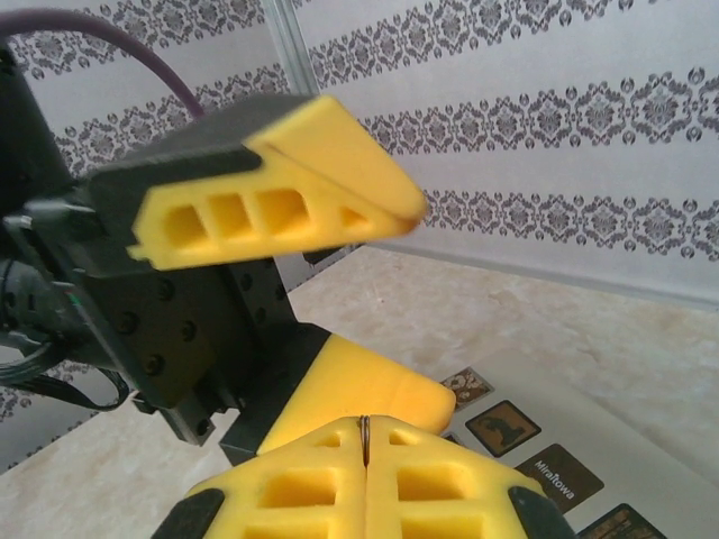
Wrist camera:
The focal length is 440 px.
Which is nearest the camera out of the surface at (566, 498) and the key at (365, 431)?
1: the key at (365, 431) 2: the surface at (566, 498)
Answer: 1: the key at (365, 431)
What's the range from the camera to the surface at (391, 203)?
1: 0.09 meters 2: 0.06 meters
Answer: 1: 0.09 meters
Give me the depth of the surface at (585, 138).
1: 0.35 meters 2: 0.52 meters
Answer: 2: 0.52 meters
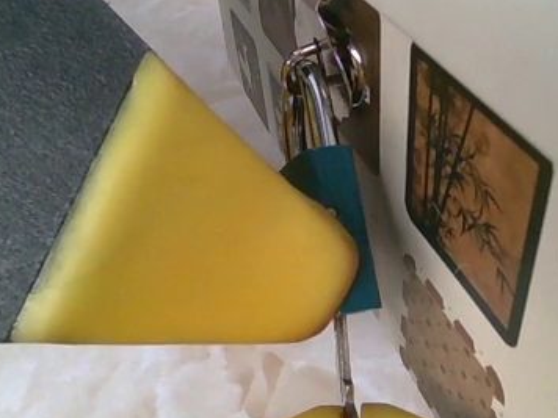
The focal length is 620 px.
Which is nearest the camera out of the small padlock at (340, 198) and the surface at (271, 365)?
1: the surface at (271, 365) 2: the small padlock at (340, 198)
Answer: 2: the small padlock at (340, 198)
What's the range from the camera to the surface at (264, 346)?
1: 0.21 meters 2: 0.12 meters
Answer: 1: 0.21 meters
Give me the depth of the surface at (278, 415).
1: 0.33 meters 2: 0.19 meters
Answer: 2: 0.19 meters
